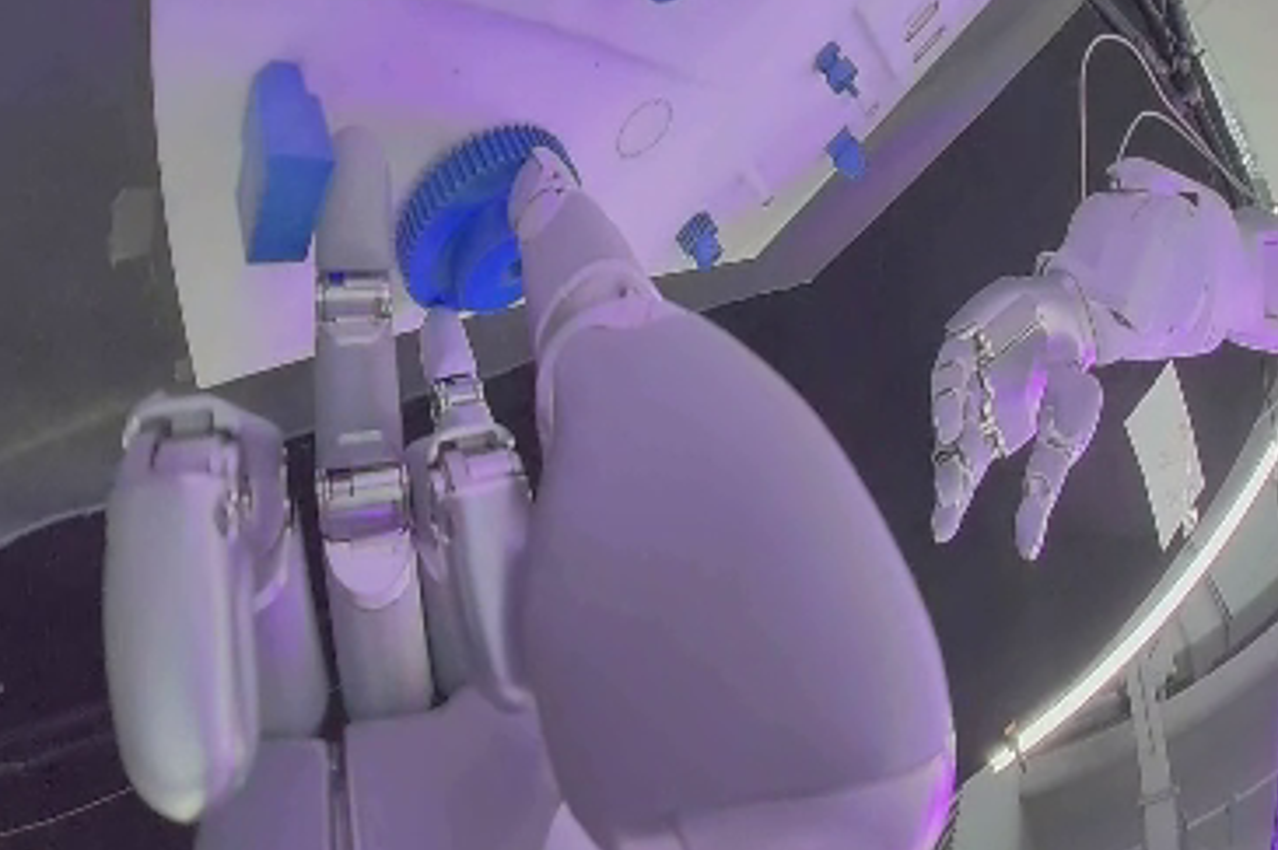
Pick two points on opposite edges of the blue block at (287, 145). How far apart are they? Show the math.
Actual size ≈ 3.0 cm
Endpoints: (287, 64), (287, 260)
Size in the image = 260 − 64 = 196 px
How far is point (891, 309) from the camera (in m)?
0.84
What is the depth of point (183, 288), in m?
0.09
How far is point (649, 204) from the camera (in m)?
0.21
